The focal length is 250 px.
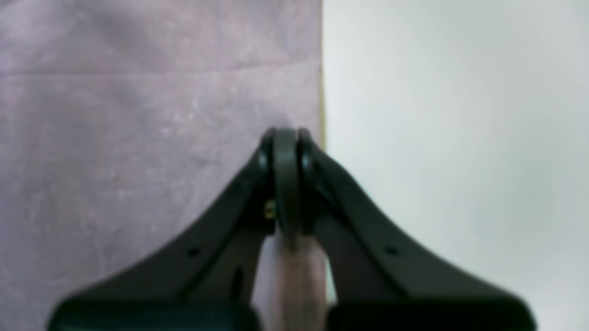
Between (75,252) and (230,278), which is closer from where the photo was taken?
(230,278)

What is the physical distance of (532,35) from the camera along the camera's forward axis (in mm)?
115

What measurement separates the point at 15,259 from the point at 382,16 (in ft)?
0.734

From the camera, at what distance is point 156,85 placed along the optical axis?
0.131 m

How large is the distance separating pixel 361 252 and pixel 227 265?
3.3 cm

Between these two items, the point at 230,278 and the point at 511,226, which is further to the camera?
the point at 511,226

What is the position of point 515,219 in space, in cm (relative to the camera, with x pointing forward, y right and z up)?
(10.9, 9.6, -2.3)

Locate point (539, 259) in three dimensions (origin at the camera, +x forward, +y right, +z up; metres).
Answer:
(0.106, 0.105, -0.040)

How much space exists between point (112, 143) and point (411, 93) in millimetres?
151

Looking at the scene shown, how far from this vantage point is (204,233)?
6.4 cm

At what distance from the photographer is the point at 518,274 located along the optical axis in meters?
0.107

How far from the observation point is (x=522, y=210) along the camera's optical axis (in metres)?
0.108

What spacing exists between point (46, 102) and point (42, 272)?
89mm

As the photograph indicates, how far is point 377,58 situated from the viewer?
0.395ft

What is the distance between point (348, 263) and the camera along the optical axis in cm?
7.1

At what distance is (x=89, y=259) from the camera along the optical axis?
0.422ft

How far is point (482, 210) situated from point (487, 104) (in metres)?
0.048

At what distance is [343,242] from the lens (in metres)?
0.074

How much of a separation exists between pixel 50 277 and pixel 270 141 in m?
0.139

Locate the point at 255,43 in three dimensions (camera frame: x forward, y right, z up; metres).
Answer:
(0.129, -0.021, 0.063)

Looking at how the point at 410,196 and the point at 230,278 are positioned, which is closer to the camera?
the point at 230,278
